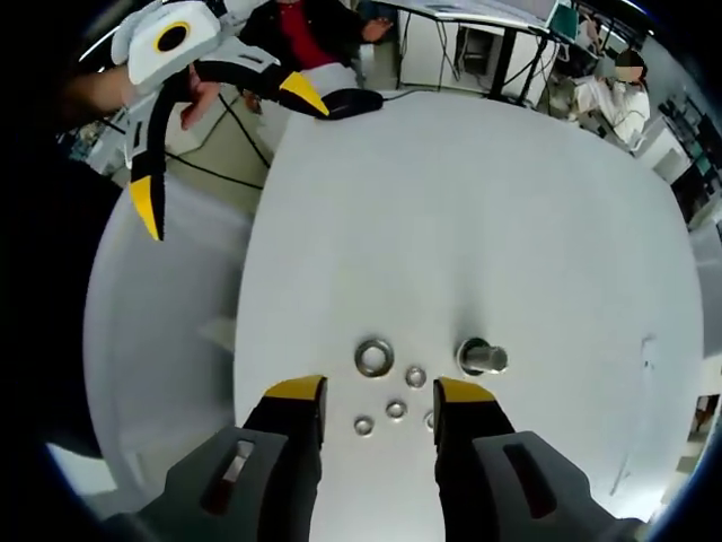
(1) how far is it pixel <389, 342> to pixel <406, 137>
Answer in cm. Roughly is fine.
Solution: They're about 26 cm apart.
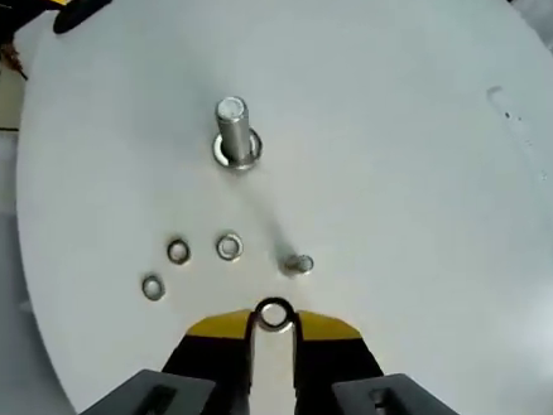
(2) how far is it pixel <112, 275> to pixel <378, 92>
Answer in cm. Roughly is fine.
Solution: They're about 28 cm apart.
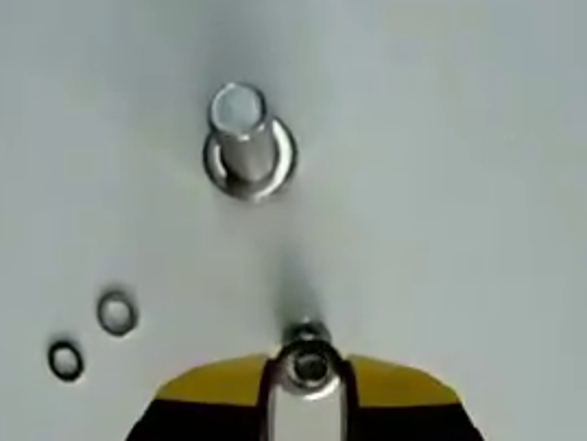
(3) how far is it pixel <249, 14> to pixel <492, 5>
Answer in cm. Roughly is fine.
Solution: They're about 12 cm apart.
